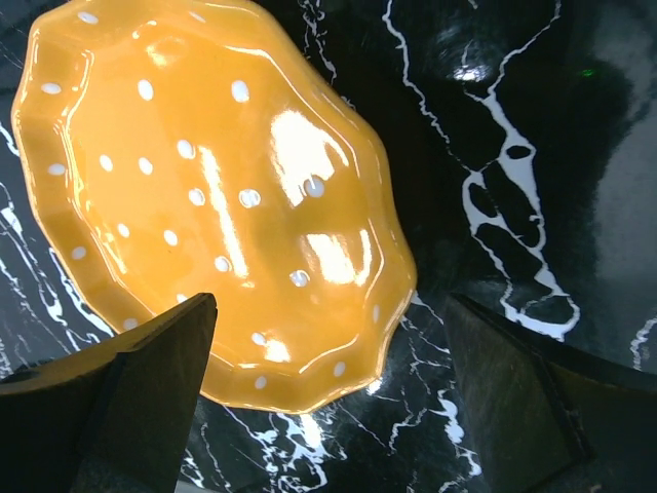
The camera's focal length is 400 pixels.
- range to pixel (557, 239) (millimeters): 137
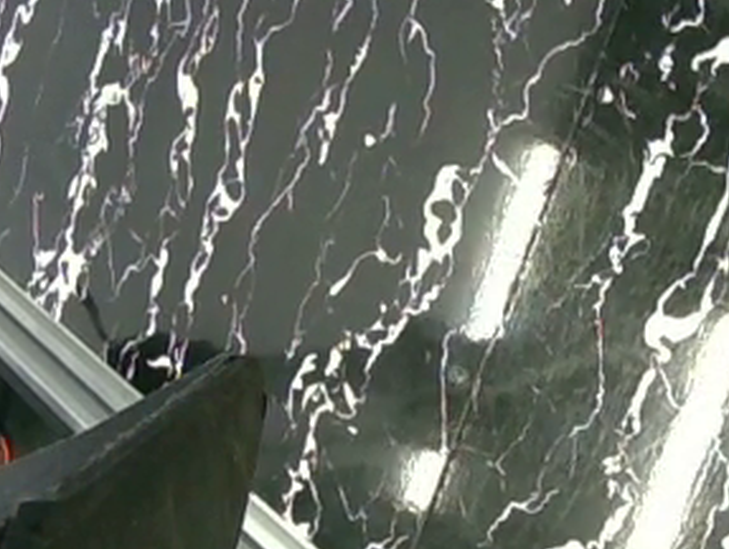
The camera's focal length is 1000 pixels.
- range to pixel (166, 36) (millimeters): 628
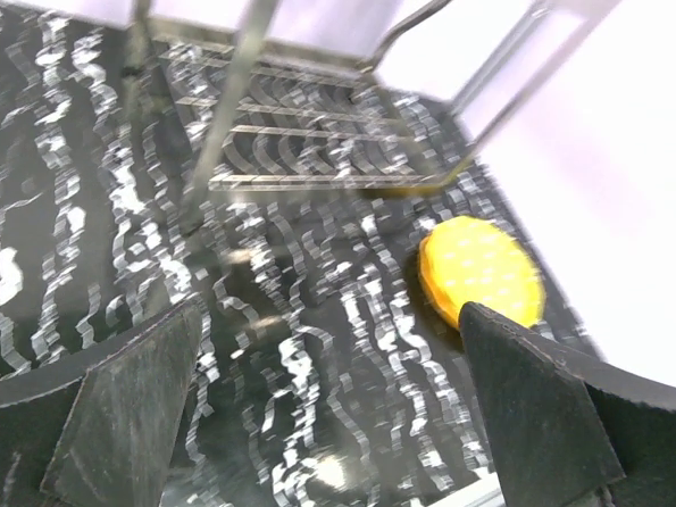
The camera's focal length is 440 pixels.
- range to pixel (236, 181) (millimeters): 569
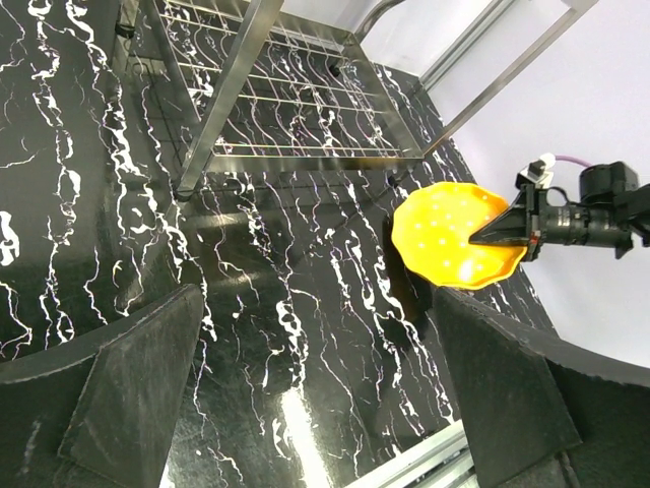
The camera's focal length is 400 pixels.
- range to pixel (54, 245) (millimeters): 356
